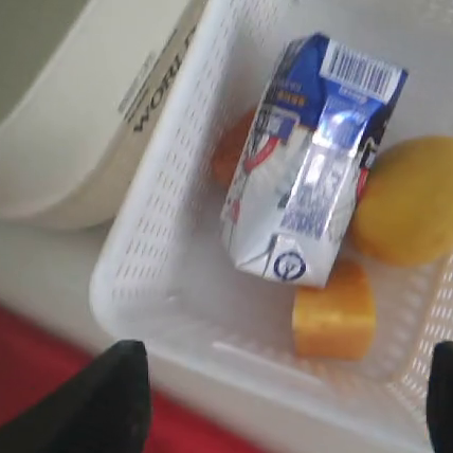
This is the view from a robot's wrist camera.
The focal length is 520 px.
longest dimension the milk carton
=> approximately 0.10 m
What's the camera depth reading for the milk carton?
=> approximately 0.21 m
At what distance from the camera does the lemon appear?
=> approximately 0.22 m
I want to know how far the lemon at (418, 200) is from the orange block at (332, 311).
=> approximately 0.06 m
